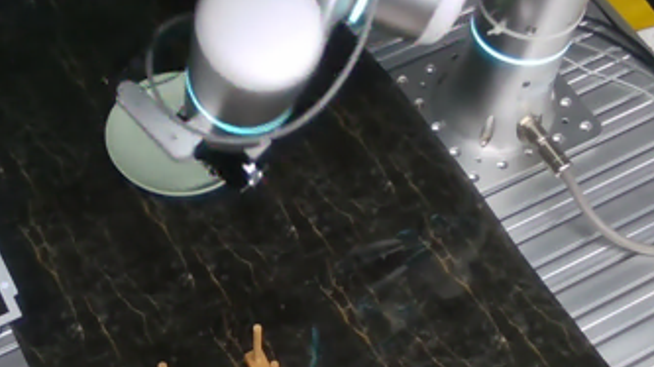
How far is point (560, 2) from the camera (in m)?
0.991
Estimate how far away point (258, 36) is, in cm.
62.9
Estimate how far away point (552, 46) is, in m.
1.056
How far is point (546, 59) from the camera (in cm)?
107.6
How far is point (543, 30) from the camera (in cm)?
102.8
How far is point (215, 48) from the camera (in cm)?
63.3
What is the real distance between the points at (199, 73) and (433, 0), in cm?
19.7
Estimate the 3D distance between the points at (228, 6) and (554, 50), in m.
0.567
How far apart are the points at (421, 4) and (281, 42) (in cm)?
15.6
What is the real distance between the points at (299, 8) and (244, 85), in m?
0.066
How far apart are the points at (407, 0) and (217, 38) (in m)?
0.182
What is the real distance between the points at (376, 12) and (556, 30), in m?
0.381
